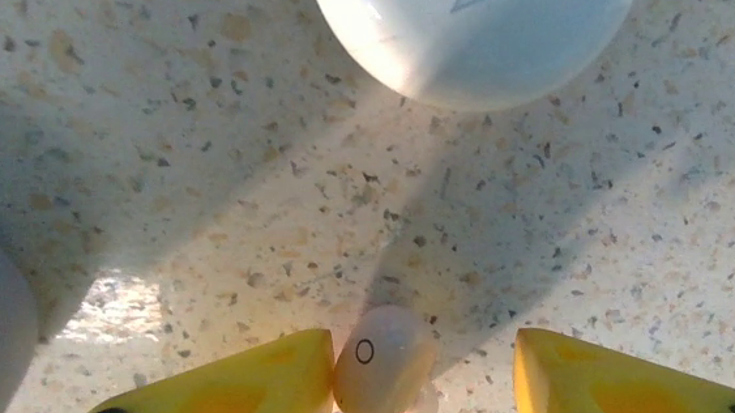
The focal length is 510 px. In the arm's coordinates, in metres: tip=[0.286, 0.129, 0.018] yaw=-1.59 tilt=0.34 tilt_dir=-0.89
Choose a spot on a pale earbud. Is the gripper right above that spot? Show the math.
Pale earbud: pixel (383, 363)
Spot straight below the gripper: (424, 356)
Gap right in the image: about -0.008 m
Gap up in the image: about 0.006 m
Image right, in the arm's axes = (cos(yaw), sin(yaw)) = (cos(-1.59), sin(-1.59)) = (-0.019, -1.000)
Image up, in the arm's axes = (-sin(yaw), cos(yaw)) = (1.000, -0.019)
Move = gap right * image right + gap up * image up = -0.008 * (-0.019, -1.000) + 0.006 * (1.000, -0.019) = (0.006, 0.008) m
Goal = tip + move = (0.286, 0.129) + (0.006, 0.008) = (0.292, 0.137) m
Length of the move = sqrt(0.006^2 + 0.008^2) = 0.010 m
Lined up (within 0.02 m)? 0.010 < 0.02, so yes
